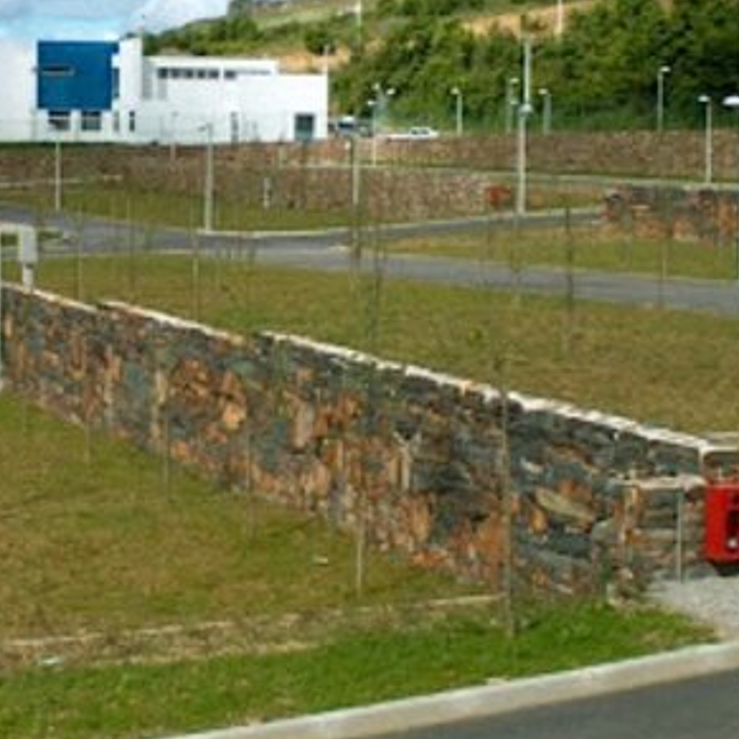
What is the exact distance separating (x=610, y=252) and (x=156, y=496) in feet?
81.1

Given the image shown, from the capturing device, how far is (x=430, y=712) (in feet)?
31.6

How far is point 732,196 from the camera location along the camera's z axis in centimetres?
4417

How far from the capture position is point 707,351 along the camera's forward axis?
24.2 metres

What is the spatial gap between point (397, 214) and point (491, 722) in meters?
55.1

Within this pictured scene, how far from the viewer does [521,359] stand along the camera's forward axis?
77.7 feet

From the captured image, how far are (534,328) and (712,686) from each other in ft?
56.2

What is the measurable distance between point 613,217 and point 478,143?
30.9 metres

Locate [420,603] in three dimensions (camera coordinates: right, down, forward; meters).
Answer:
(0.36, 1.67, 13.90)

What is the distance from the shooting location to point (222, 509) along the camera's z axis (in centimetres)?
1883

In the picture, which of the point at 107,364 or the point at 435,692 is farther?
the point at 107,364

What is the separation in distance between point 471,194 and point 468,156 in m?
17.6

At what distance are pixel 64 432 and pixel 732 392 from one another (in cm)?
856

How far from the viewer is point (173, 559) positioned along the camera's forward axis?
16313 mm

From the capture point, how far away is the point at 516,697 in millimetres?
9887

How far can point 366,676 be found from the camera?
34.2ft

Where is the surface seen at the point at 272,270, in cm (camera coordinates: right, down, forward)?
(-204, -210, 4066)

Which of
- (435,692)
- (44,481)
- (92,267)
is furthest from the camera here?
(92,267)

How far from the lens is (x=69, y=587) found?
1514cm

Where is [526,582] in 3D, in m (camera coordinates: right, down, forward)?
(1.11, 1.51, 13.88)

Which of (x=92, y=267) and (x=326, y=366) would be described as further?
(x=92, y=267)

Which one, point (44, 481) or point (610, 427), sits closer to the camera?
point (610, 427)

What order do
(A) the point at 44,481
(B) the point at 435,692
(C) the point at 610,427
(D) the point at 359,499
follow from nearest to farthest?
1. (B) the point at 435,692
2. (C) the point at 610,427
3. (D) the point at 359,499
4. (A) the point at 44,481
